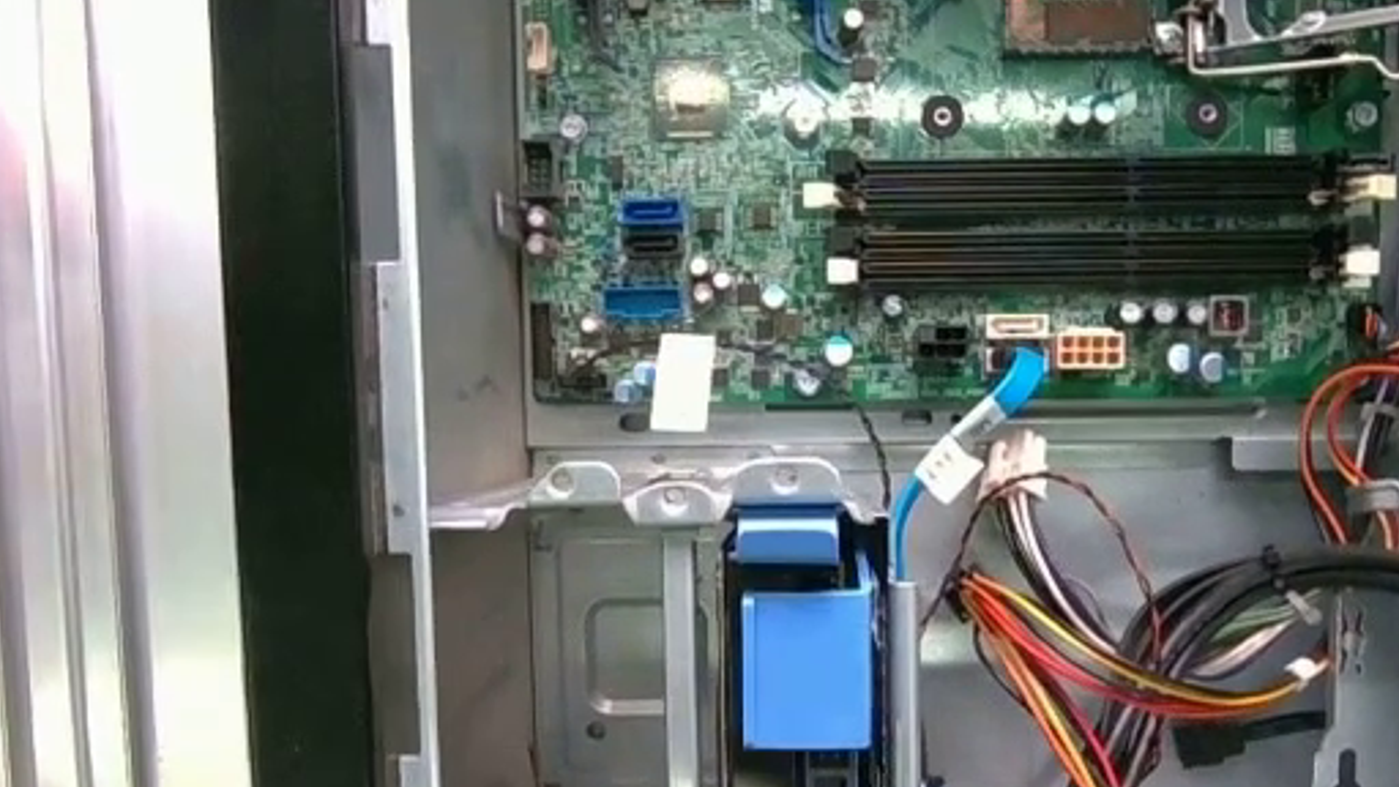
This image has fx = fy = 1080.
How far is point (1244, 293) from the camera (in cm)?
30.8
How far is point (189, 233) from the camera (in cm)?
33.1
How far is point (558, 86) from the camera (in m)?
0.307
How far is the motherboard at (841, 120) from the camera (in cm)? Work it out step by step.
True size ≈ 24.3 cm
Edges: (525, 120), (1381, 120)
Apparent size = 1381 - 525 = 856 px
Distance = focal length · true size / apparent size = 1080 · 24.3 / 856 = 30.7 cm
